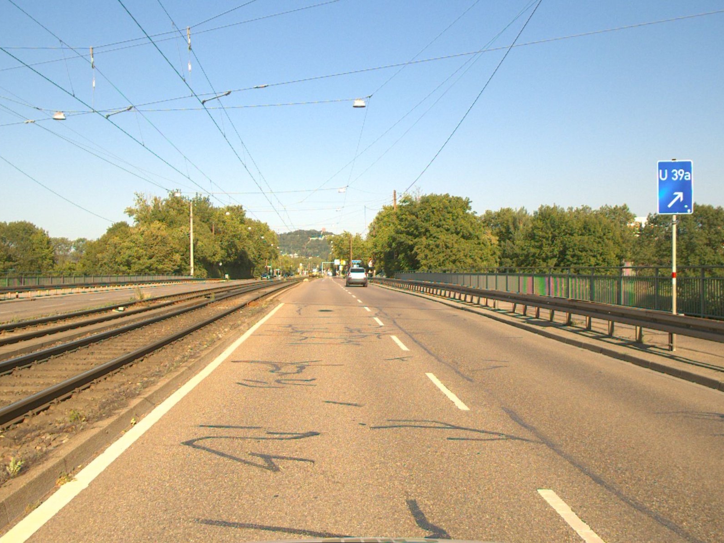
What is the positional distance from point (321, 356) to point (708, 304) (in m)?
11.0

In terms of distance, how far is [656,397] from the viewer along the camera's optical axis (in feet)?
30.2

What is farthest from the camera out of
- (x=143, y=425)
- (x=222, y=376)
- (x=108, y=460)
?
(x=222, y=376)

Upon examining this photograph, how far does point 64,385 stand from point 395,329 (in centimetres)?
1023

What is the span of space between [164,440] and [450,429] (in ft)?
9.01

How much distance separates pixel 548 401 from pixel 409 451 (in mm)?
3085

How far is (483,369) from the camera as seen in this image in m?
11.4

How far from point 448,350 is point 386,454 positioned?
8110 mm

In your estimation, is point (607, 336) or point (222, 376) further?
point (607, 336)

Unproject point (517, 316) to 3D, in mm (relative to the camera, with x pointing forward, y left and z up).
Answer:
(21594, -4573, -1242)

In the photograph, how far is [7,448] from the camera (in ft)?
19.6

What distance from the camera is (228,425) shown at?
7295 mm

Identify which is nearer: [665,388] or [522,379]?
[665,388]

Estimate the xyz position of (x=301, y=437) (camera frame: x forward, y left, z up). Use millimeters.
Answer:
(6753, 563, -1461)

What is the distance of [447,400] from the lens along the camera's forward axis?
28.8 feet

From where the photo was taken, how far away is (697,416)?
25.8 feet

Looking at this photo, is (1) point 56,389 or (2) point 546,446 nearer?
(2) point 546,446

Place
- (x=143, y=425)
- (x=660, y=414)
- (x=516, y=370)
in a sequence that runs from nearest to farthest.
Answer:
(x=143, y=425)
(x=660, y=414)
(x=516, y=370)

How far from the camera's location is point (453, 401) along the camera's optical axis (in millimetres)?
8601

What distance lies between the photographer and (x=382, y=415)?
309 inches

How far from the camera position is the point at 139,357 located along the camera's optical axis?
11.3 meters

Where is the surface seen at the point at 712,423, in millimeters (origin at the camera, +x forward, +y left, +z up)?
(7644, -3616, -1497)

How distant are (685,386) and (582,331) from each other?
6.64 meters
